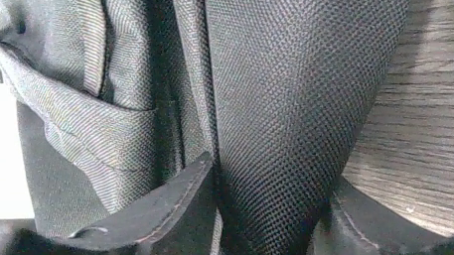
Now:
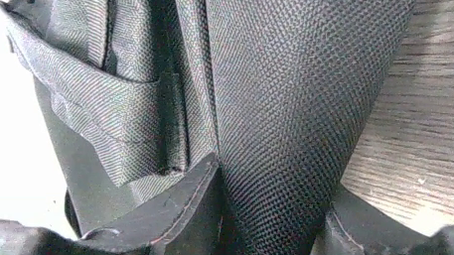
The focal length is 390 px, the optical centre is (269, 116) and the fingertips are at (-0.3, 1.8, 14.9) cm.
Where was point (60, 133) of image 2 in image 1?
[49, 163]
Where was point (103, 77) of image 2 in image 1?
[100, 106]
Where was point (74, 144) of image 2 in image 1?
[65, 174]
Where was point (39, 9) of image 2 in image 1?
[30, 39]
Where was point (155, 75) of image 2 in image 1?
[153, 103]
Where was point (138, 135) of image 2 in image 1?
[135, 163]
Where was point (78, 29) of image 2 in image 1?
[74, 58]
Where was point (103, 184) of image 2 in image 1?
[97, 213]
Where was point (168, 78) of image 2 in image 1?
[165, 106]
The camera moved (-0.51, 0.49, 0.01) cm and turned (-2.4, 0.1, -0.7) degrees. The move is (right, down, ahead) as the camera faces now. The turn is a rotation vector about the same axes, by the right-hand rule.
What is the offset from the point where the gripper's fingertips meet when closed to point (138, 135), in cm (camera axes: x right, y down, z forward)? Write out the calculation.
In image 1: (135, 163)
Lens distortion: small
With the camera's turn undone = (135, 163) rotated by (2.4, -0.1, 0.7) degrees = (134, 145)
Parallax in y = 145 - 135 = 10 px
Pixels from centre = 145 - 116 = 29 px
Depth = (focal length * move down - pixels from centre * move ahead) / parallax = (390 * 0.49 - 29 * 0.01) / 10 = (191.1 - 0.29) / 10 = 190.81 / 10 = 19.1 cm
Right of the camera = (x - centre x) * depth / focal length = (138 - 269) * 19.1 / 390 = -6.4 cm
Down from the camera = (y - centre y) * depth / focal length = (135 - 116) * 19.1 / 390 = 0.9 cm
Offset = (right, down, depth) - fingertips = (-6.4, 0.9, 19.1) - (-0.3, 1.8, 14.9) = (-6.1, -0.9, 4.2) cm
Would closing now pinch that exact spot? no
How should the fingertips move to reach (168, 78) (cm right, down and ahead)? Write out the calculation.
In image 1: (165, 106)
Lens distortion: small
With the camera's turn undone = (165, 106) rotated by (2.4, -0.1, 0.7) degrees = (164, 88)
Parallax in y = 88 - 78 = 10 px
Pixels from centre = 88 - 116 = -28 px
Depth = (focal length * move down - pixels from centre * move ahead) / parallax = (390 * 0.49 - (-28) * 0.01) / 10 = (191.1 - (-0.28)) / 10 = 191.38 / 10 = 19.1 cm
Right of the camera = (x - centre x) * depth / focal length = (168 - 269) * 19.1 / 390 = -4.9 cm
Down from the camera = (y - centre y) * depth / focal length = (78 - 116) * 19.1 / 390 = -1.9 cm
Offset = (right, down, depth) - fingertips = (-4.9, -1.9, 19.1) - (-0.3, 1.8, 14.9) = (-4.6, -3.7, 4.2) cm
Would closing now pinch that exact spot? no
